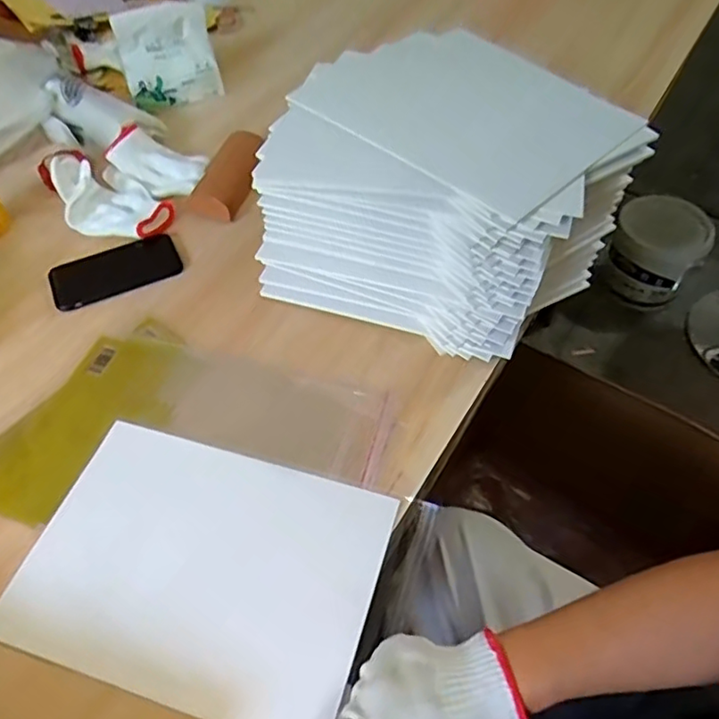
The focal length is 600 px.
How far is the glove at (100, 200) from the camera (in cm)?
80.5
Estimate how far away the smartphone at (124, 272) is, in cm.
74.1
